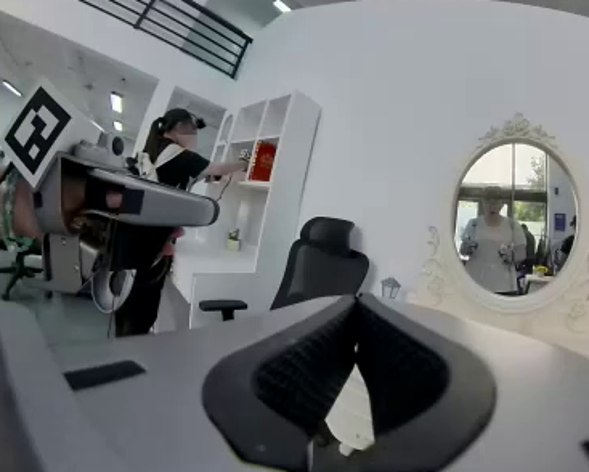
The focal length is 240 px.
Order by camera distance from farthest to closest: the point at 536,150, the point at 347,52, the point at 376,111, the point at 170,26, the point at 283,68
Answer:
1. the point at 170,26
2. the point at 283,68
3. the point at 347,52
4. the point at 376,111
5. the point at 536,150

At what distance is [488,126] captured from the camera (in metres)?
0.68

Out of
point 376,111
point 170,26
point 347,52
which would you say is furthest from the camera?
point 170,26

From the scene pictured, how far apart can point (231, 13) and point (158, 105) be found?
235.2 cm

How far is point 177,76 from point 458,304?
4024 mm

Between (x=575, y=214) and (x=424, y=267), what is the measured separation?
1.946 ft

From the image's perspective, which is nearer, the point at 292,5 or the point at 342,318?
the point at 342,318

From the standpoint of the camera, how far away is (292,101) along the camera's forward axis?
4.696 ft

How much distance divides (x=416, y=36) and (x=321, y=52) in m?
1.00

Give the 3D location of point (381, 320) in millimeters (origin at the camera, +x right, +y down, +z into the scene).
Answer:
(33, 35, 94)

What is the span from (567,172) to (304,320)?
98.2 centimetres

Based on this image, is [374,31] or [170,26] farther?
[170,26]

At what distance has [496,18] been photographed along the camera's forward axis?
1.944 ft

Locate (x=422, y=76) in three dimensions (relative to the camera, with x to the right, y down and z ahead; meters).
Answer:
(0.631, -0.810, 0.935)

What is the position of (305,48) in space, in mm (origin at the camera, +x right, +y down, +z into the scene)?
(14, -1803, 1945)

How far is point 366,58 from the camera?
1.28 m

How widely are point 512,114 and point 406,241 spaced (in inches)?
28.01

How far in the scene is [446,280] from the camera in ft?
2.60

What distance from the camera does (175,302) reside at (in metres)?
1.54

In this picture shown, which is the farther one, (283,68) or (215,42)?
(215,42)

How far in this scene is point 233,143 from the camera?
187.8cm

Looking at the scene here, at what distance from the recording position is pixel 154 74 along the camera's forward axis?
2.78 metres

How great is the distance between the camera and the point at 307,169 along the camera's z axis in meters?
1.61
